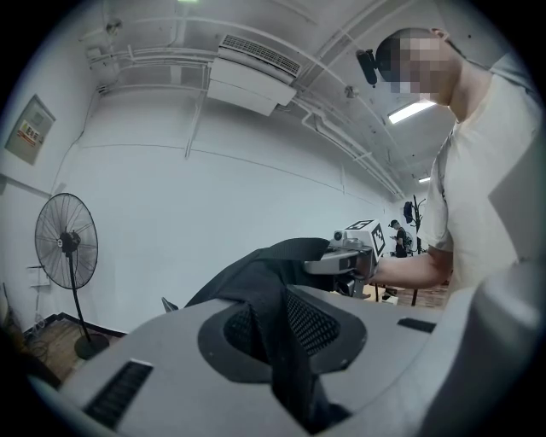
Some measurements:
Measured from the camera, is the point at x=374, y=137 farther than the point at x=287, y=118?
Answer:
yes
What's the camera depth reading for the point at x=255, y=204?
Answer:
Depth: 1.45 m.
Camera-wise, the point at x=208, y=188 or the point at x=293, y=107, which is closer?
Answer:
The point at x=208, y=188, by the look of it.
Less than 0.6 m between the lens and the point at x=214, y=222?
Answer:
no
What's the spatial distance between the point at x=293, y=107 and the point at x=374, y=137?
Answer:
Roughly 2.29 m.
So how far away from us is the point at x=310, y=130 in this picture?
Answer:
Around 2.07 m.
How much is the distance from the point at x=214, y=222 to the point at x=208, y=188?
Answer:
Straight line: 0.36 m.
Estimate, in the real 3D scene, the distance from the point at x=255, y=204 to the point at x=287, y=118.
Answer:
The distance is about 1.65 m.
